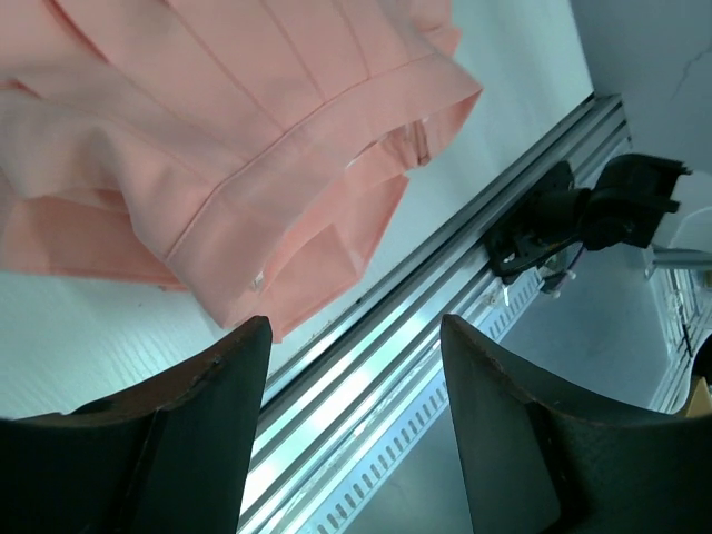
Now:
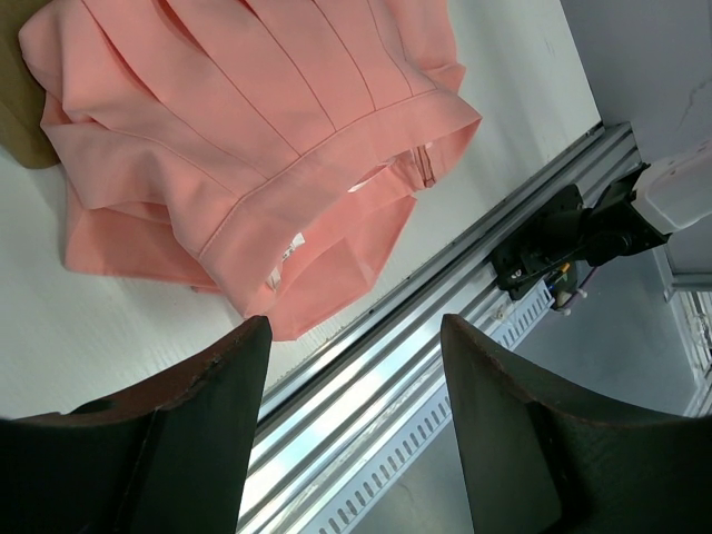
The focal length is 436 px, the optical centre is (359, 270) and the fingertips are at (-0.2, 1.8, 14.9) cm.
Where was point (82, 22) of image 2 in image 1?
out of view
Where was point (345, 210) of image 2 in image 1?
[332, 194]
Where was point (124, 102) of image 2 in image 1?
[62, 63]
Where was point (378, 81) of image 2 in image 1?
[373, 42]
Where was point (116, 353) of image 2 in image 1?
[67, 364]
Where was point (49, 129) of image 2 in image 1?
out of view
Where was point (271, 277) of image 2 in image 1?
[254, 280]
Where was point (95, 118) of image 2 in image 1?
[23, 83]
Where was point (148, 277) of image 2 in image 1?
[106, 276]
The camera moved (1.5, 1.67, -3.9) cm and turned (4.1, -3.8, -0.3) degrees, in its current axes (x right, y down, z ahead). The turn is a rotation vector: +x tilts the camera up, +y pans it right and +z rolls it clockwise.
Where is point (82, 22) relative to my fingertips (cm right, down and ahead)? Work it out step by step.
In image 1: out of view, so can't triangulate
Depth by eye ≈ 26.2 cm
Right of the camera ≈ -16.9 cm
Down from the camera ≈ -15.1 cm
Offset = (right, down, depth) - fingertips = (-16.9, -15.1, 26.2) - (-0.2, 1.8, 14.9) = (-16.7, -16.9, 11.3) cm
Between the fingers? no
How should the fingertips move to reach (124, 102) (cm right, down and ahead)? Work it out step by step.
In image 1: (62, 63)
Lens distortion: small, but the shift is too small to rely on once the turn is undone
Depth by eye ≈ 27.0 cm
Right of the camera ≈ -14.8 cm
Down from the camera ≈ -10.5 cm
Offset = (right, down, depth) - fingertips = (-14.8, -10.5, 27.0) - (-0.2, 1.8, 14.9) = (-14.6, -12.3, 12.1) cm
Between the fingers? no
